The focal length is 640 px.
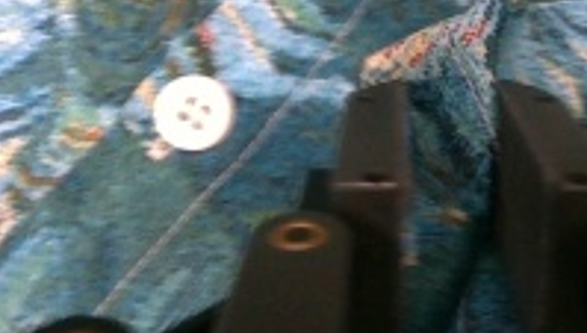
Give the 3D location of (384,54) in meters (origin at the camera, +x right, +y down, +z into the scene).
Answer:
(0.017, -0.020, 0.114)

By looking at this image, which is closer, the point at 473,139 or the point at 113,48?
the point at 473,139

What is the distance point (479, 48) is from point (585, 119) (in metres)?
0.033

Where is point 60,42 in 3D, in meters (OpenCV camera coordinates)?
(-0.041, -0.022, 0.120)

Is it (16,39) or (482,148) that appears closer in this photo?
(482,148)

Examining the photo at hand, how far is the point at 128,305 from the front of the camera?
0.111 meters

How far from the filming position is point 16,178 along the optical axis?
11.7 cm

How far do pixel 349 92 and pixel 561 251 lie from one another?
0.146ft

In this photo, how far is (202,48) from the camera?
0.386 ft

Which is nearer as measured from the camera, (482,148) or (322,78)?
(482,148)

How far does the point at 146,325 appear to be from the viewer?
0.363 feet

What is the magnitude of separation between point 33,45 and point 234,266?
0.054 metres

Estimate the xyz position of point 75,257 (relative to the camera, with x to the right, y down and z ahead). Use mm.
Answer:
(-35, 15, 113)

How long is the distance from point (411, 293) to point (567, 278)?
3.1cm

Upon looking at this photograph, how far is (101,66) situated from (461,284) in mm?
72

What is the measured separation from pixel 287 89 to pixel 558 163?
0.180ft

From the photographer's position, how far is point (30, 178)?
11.6 cm

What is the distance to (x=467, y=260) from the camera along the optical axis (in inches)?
3.64

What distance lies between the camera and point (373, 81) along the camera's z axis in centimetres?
10.9

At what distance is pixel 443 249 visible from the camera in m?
0.091

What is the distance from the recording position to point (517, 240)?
0.082 metres
